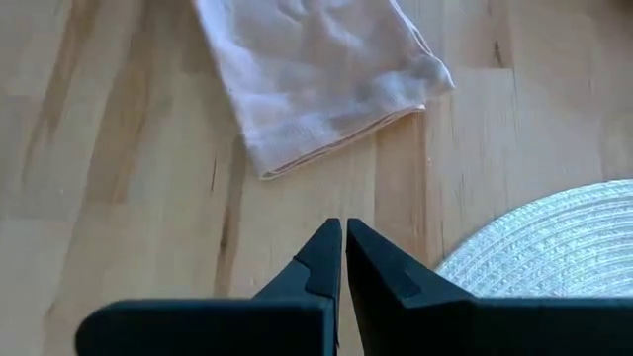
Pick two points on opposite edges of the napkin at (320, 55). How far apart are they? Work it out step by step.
Actual span ≈ 13.1 cm
Edge pixels: (226, 91), (411, 21)
Apparent span = √((411 - 226)² + (91 - 21)²) = 198 px
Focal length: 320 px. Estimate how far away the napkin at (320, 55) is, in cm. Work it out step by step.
Distance = focal length · actual span / apparent span = 320 · 13.1 / 198 = 21.2 cm
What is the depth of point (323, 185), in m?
0.188
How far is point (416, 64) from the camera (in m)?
0.206
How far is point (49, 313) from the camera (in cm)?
17.6
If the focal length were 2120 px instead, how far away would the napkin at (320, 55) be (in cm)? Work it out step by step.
Distance = focal length · actual span / apparent span = 2120 · 13.1 / 198 = 140.3 cm
